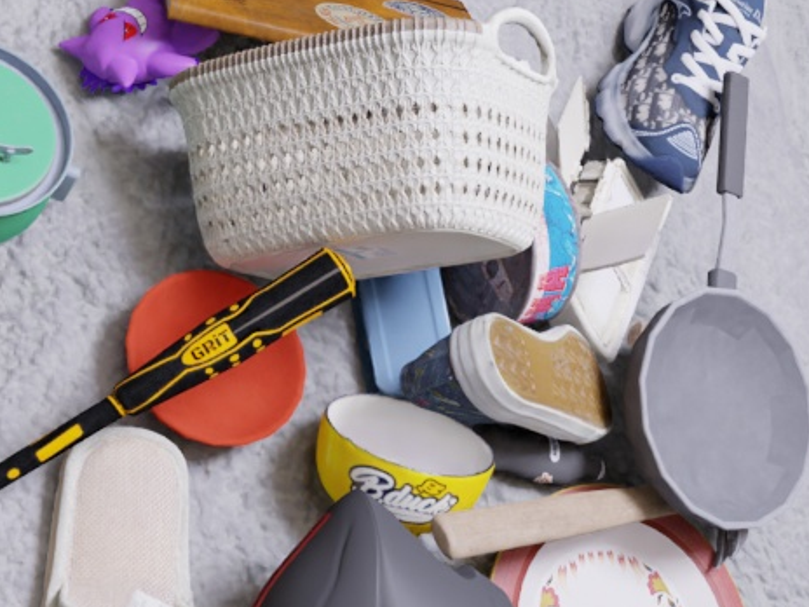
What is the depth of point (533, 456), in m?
1.137
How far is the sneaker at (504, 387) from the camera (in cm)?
110.6
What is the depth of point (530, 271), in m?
1.125
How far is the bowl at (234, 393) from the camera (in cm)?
104.5
